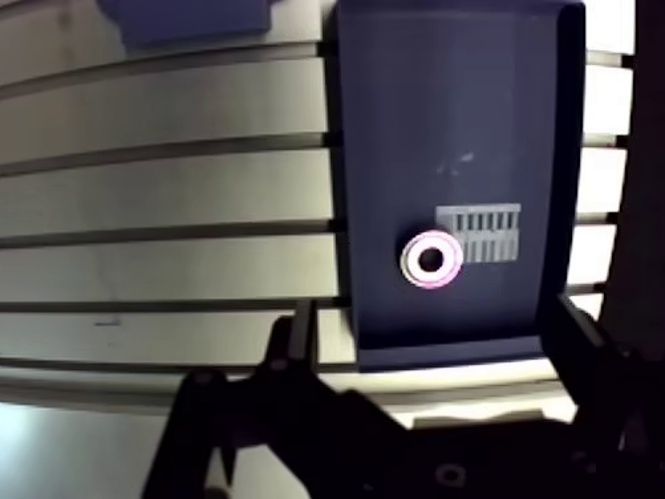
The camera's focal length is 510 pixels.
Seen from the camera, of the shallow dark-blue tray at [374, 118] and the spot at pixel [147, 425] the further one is the spot at pixel [147, 425].
